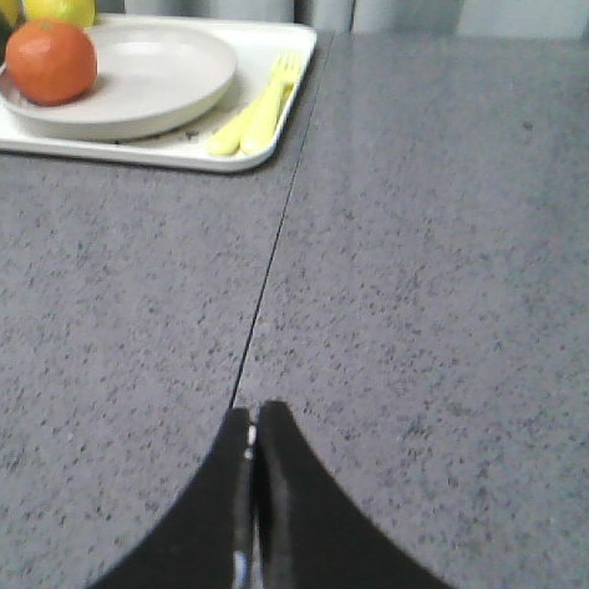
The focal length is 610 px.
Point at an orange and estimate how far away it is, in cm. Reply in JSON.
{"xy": [50, 55], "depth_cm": 48.8}
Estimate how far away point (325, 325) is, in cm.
32.2
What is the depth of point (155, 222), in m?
0.398
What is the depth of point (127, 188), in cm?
43.2
